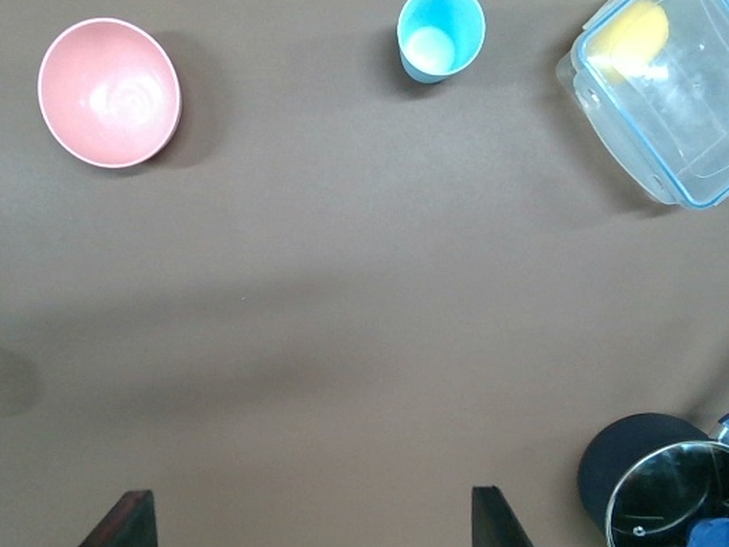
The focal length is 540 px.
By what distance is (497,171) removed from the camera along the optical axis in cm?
57.2

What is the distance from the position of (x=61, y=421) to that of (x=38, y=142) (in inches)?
12.40

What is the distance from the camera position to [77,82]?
0.535 m

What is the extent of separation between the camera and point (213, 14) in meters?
0.551

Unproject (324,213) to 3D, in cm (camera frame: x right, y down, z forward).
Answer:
(-4.3, -6.4, 57.8)

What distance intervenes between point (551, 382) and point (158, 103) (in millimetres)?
520

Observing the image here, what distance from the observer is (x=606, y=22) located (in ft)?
1.607

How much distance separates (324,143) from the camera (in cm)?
56.8

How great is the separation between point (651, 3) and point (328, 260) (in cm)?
38.6

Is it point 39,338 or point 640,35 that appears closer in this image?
point 640,35

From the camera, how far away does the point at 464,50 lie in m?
0.521

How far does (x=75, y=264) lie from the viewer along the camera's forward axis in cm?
58.4

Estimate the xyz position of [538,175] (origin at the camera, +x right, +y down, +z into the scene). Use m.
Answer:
(0.182, -0.102, 0.573)

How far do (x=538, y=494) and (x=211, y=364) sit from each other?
409 millimetres

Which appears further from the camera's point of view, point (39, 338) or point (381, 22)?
point (39, 338)

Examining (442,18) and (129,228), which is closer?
(442,18)

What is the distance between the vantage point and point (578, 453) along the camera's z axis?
0.615 meters

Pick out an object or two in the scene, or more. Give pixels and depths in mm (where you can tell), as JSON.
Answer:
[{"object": "pink bowl", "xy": [107, 92], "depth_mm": 551}, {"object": "pot", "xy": [667, 499], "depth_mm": 587}, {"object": "clear box", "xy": [685, 78]}]
